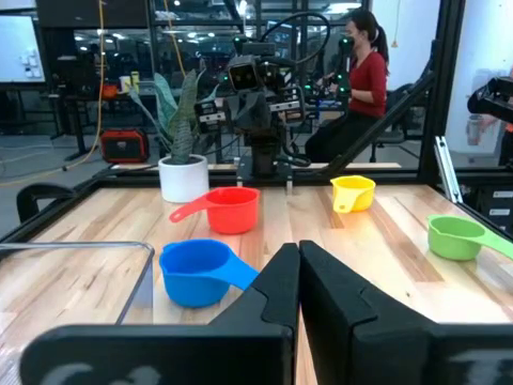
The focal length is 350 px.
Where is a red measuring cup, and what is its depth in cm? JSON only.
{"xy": [230, 202], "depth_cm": 58.0}
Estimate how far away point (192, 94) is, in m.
0.614
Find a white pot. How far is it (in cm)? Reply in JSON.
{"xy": [184, 178], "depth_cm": 65.3}
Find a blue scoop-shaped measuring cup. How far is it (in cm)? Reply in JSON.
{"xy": [201, 255], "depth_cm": 39.8}
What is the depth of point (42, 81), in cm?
306.6
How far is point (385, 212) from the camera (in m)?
0.626
